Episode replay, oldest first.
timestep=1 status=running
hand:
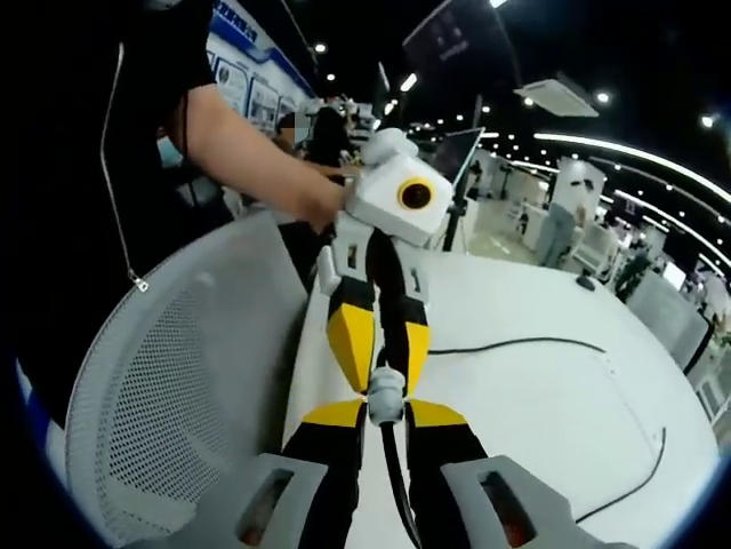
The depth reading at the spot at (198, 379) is 17 centimetres.
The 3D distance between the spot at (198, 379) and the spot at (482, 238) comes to 399 centimetres.
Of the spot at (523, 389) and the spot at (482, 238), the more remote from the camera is the spot at (482, 238).
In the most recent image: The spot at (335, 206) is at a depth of 25 centimetres.
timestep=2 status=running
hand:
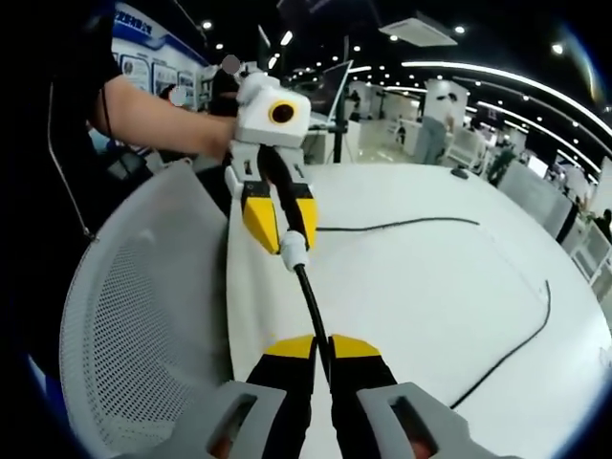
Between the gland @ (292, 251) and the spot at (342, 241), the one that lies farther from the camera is the spot at (342, 241).
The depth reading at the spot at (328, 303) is 25 centimetres.
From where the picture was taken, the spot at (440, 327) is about 22 centimetres away.
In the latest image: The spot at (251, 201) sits 16 centimetres from the camera.
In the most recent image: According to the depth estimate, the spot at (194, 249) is 28 centimetres from the camera.
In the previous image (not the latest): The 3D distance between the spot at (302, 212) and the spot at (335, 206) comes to 4 centimetres.
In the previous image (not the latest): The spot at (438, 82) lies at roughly 345 centimetres from the camera.
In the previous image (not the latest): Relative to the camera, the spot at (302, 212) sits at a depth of 27 centimetres.
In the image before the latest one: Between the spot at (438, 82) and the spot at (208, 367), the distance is 541 centimetres.
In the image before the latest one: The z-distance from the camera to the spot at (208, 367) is 18 centimetres.
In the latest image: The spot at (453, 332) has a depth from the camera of 21 centimetres.
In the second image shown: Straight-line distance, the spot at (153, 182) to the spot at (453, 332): 49 centimetres.
